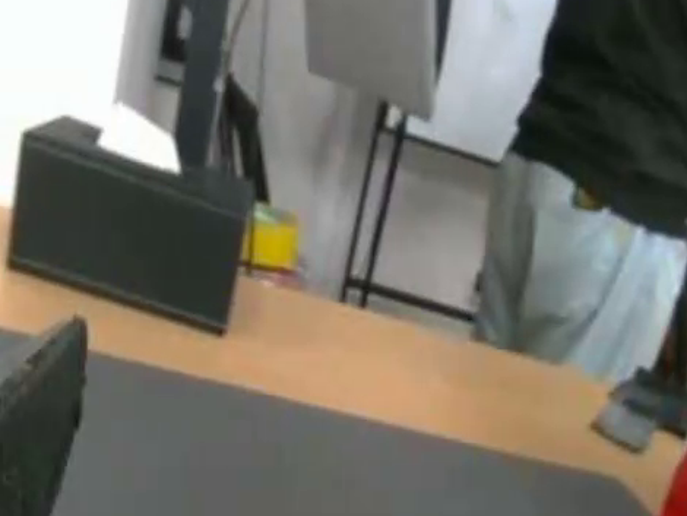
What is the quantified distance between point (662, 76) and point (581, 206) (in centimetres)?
19.4

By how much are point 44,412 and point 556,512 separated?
50.8 cm

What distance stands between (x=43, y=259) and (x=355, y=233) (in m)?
2.08

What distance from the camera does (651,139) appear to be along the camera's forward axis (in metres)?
1.17

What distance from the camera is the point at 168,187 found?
23.98 inches

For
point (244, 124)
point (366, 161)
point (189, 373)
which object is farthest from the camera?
point (366, 161)

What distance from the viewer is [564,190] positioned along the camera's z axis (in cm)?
121.6

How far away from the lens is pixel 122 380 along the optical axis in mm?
506

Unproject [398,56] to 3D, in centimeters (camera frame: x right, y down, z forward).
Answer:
(12.9, -35.6, 171.0)

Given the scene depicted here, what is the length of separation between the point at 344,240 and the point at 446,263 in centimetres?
42.3

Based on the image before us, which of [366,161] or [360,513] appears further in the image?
[366,161]

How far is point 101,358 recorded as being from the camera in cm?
52.8

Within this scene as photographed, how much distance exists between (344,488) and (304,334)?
0.25 meters

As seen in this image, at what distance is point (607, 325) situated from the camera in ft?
4.01

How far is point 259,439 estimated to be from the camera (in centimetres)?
49.9

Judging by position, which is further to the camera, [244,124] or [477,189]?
[477,189]

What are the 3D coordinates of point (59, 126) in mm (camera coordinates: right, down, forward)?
(-260, -90, 647)

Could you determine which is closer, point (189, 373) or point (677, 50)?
point (189, 373)

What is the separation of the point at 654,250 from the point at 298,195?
181.9cm

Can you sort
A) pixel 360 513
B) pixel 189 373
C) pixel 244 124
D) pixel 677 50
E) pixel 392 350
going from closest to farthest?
pixel 360 513, pixel 189 373, pixel 392 350, pixel 677 50, pixel 244 124

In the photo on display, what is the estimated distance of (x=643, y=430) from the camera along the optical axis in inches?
30.91

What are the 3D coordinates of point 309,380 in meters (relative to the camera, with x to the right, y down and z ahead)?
(-0.030, 0.080, 0.616)

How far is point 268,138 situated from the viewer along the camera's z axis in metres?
2.81
